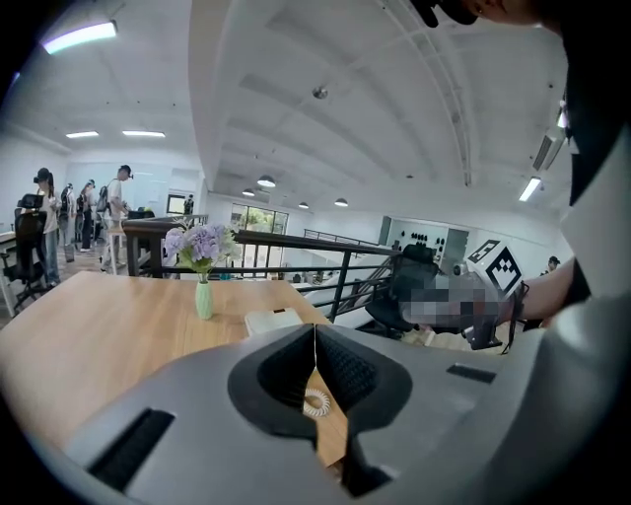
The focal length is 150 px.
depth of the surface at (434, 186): 406cm
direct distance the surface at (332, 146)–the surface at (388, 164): 181cm
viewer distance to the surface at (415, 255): 154cm
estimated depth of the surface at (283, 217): 656cm
